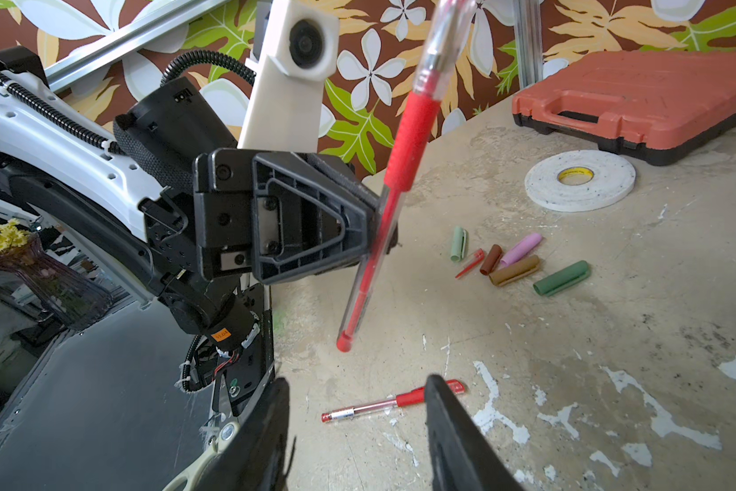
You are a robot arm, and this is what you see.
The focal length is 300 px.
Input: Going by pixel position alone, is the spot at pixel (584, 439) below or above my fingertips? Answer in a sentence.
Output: In the 2D image, the spot at pixel (584, 439) is below the fingertips.
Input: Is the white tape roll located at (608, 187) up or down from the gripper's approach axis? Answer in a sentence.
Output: To aim directly at the white tape roll located at (608, 187), the end effector must shift, in its own frame, down.
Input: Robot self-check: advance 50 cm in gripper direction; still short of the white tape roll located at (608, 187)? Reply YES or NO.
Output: NO
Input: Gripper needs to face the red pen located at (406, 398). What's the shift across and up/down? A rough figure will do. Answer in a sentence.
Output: For a straight-on approach to the red pen located at (406, 398), shift the end effector 5 cm to the right and 19 cm down.
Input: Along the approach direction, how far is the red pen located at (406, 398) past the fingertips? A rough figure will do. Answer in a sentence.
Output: The gripper's remaining advance to be level with the red pen located at (406, 398) is 13 cm.
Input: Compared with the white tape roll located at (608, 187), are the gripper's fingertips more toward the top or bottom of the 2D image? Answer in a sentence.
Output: The gripper's fingertips are closer to the bottom edge than the white tape roll located at (608, 187).
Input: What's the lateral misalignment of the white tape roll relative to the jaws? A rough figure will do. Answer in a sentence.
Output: The horizontal offset in the image from the tool tip to the white tape roll is 32 cm to the right.
